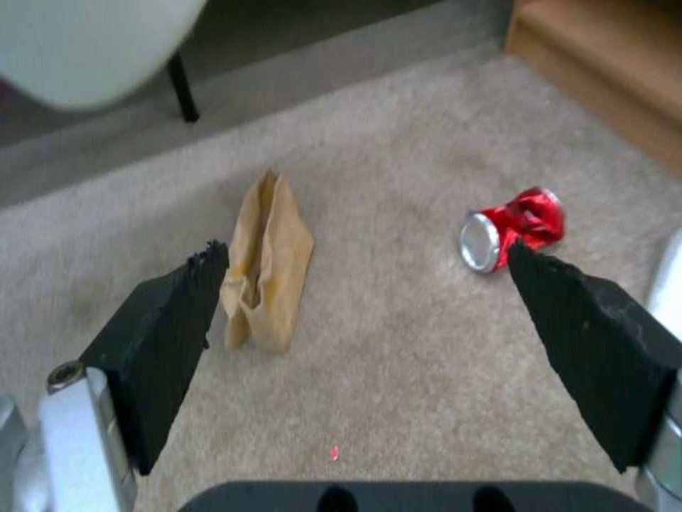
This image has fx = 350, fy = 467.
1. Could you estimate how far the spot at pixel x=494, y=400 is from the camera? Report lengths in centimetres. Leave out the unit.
33.3
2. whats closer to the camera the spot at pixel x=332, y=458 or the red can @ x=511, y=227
spot at pixel x=332, y=458
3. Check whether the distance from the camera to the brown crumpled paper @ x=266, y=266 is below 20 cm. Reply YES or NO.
NO
